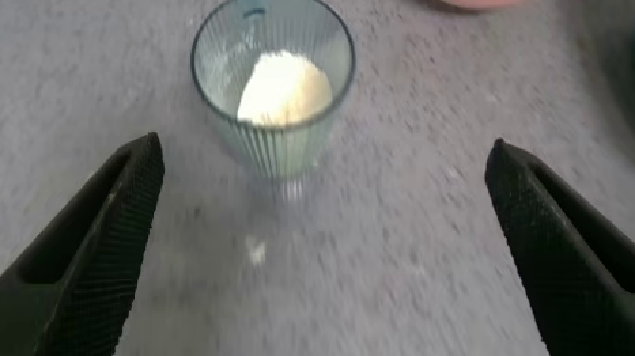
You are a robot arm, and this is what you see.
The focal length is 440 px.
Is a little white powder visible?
Yep.
